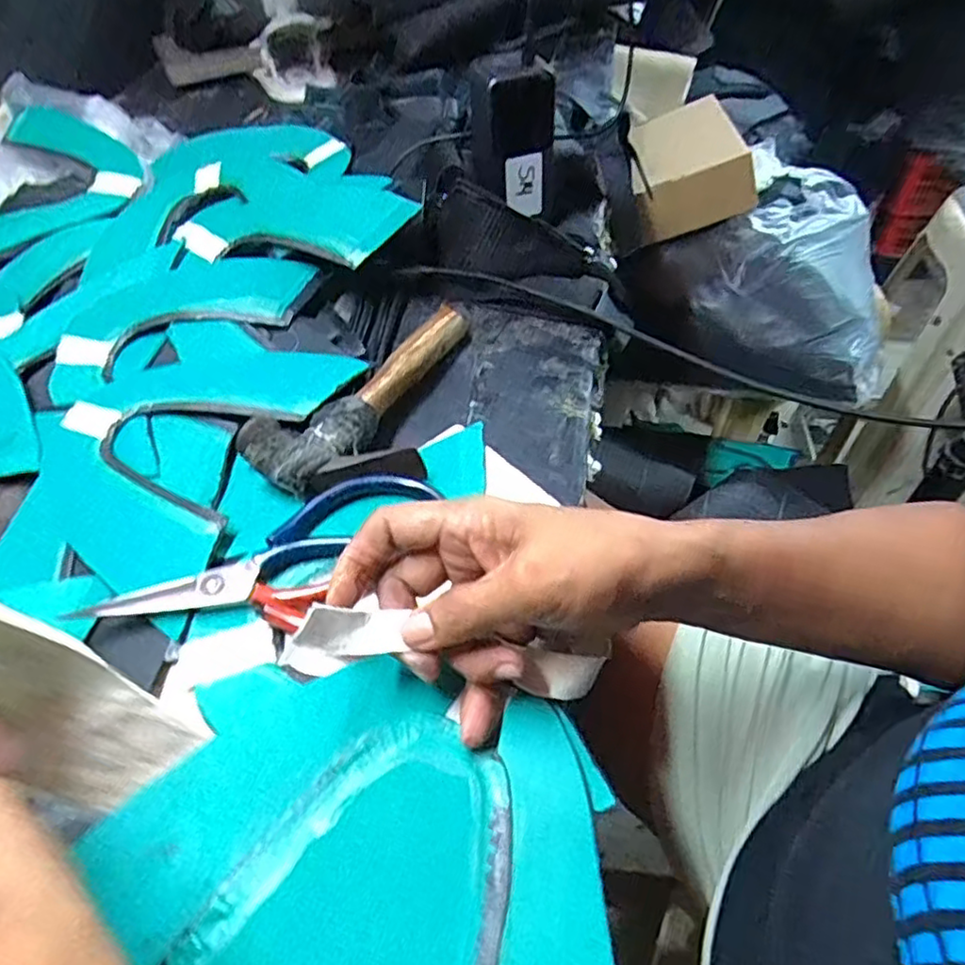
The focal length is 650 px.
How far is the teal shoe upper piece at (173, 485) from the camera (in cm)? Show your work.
Opposite edges: (9, 585), (366, 365)
True span ≈ 25.8 cm
Span in the image = sqrt((366 - 9)^2 + (585 - 365)^2) = 419 px
Distance from the camera = focal length * true span / span in the image = 650 * 25.8 / 419 = 40.0 cm
